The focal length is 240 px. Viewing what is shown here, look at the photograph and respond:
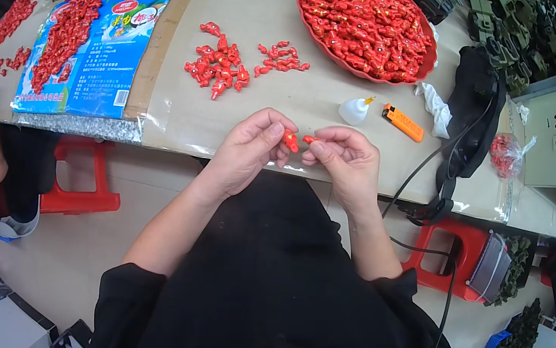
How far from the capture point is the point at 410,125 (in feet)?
1.054

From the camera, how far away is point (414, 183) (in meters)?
0.337

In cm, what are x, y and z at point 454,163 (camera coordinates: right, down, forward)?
(30.6, -2.4, 32.5)

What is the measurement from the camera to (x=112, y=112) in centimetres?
28.9

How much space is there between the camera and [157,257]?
27.1 cm

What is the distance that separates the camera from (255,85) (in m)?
0.314

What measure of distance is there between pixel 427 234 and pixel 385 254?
937mm

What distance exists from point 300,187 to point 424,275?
882 millimetres

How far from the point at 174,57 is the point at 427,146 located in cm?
42.9

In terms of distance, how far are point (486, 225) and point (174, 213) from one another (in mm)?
1103

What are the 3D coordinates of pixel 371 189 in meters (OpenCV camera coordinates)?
(0.108, 0.017, 0.257)

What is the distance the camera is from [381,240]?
296 mm

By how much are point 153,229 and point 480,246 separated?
1.099 meters

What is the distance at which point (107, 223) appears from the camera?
110.5cm

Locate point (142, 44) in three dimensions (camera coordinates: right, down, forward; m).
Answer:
(-0.216, -0.215, 0.296)

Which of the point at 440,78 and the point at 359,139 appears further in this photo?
the point at 440,78

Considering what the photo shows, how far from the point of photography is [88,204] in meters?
0.809

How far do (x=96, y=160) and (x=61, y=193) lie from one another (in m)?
0.280

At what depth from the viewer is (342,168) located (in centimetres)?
25.7
